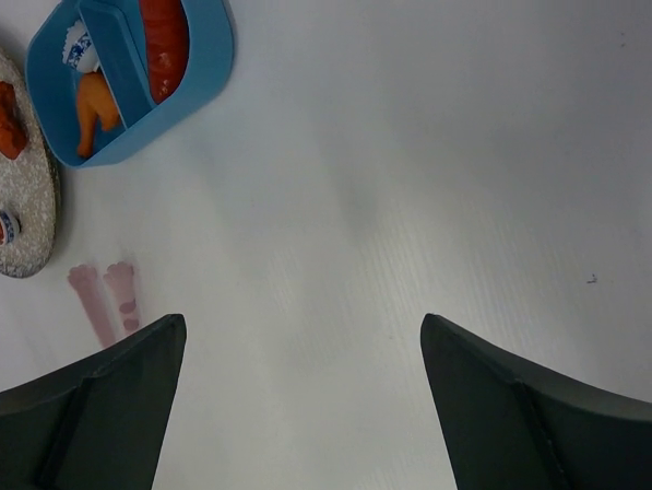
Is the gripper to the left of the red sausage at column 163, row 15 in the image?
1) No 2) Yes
1
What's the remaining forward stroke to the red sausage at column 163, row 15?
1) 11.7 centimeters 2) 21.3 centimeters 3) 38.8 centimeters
2
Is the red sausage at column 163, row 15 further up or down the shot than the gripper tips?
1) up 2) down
1
